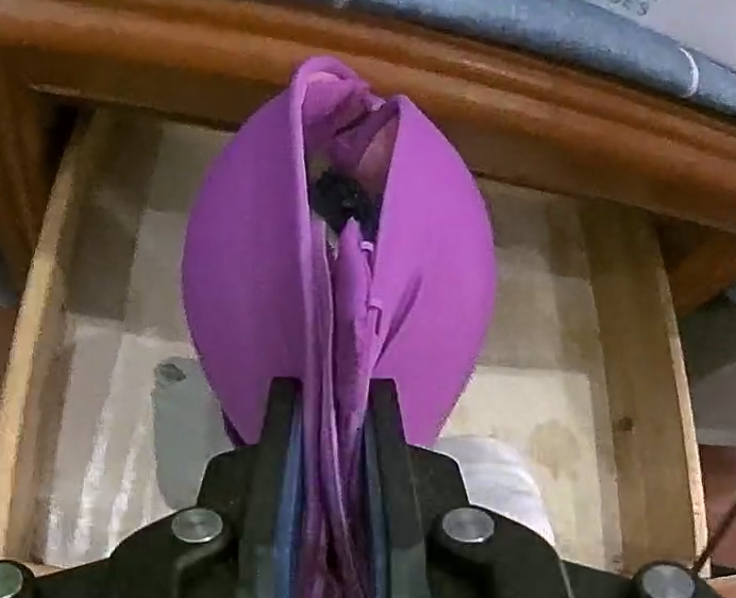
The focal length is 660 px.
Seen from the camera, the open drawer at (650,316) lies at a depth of 16.0 inches.
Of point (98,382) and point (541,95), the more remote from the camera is point (98,382).
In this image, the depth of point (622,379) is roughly 16.7 inches.
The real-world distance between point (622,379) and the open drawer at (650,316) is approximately 1.9 inches.
